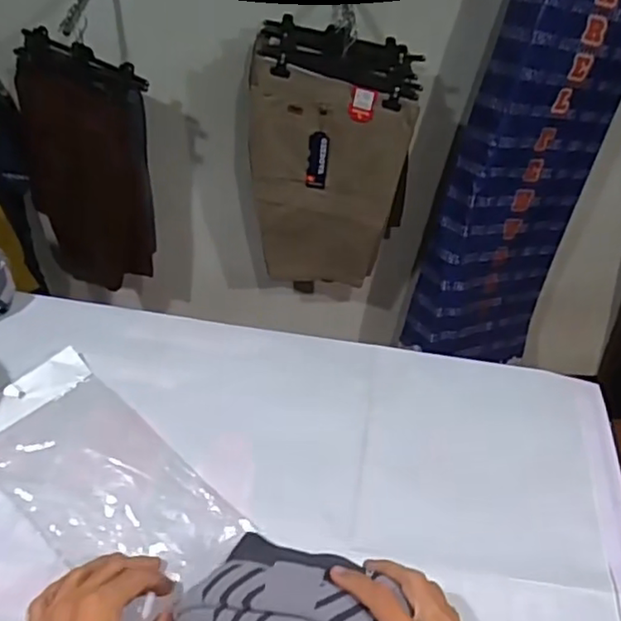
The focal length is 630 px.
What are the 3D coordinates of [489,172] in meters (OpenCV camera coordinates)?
(0.399, -0.307, 1.406)

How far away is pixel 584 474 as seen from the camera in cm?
61.2

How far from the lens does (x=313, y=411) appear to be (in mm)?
658

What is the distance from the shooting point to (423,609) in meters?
0.458

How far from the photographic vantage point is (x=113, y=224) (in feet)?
4.599

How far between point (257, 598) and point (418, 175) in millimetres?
1420

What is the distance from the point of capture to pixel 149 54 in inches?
59.72

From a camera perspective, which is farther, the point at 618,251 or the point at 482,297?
the point at 618,251

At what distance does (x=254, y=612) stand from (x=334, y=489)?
0.166 metres

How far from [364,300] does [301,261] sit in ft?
1.108

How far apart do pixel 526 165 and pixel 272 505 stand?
115.3cm

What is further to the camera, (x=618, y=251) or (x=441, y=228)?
(x=618, y=251)

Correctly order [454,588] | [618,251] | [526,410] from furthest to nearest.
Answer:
[618,251]
[526,410]
[454,588]

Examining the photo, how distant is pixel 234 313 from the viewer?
6.117ft

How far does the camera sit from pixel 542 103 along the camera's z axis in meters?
1.373

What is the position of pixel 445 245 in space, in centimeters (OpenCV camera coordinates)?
(32.8, -15.8, 153.0)

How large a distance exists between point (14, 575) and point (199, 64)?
4.311 ft

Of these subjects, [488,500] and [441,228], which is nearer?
[488,500]

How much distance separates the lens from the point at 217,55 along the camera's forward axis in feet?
5.013

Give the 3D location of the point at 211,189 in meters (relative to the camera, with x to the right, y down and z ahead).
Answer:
(-0.268, -0.328, 1.707)

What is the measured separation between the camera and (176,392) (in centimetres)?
66.7

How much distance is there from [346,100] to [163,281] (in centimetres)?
79.2

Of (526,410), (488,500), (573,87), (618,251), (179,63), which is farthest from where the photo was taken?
(618,251)
